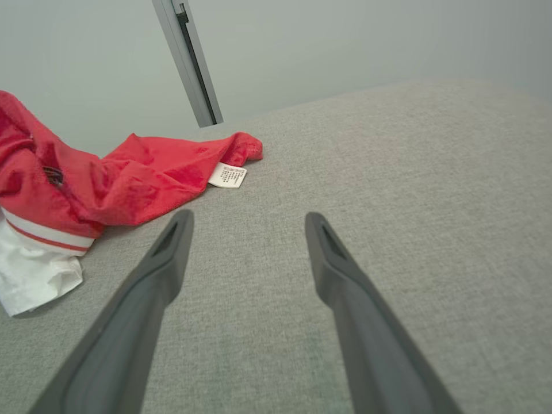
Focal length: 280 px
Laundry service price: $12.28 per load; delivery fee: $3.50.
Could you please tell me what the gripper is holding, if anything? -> Nothing; it's empty.
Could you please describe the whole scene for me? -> Two grey gripper fingers reach over a surface covered in grey fabric. A crumpled red cloth item with a white end and a small white label lies on the left. Behind it are a pale, plain background and a metallic post with a dark slot.
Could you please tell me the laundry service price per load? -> The laundry service price is $12.28 per load.
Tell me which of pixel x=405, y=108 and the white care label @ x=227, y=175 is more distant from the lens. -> Pixel x=405, y=108
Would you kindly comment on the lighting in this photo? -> The lighting is soft and even, with no harsh shadows.
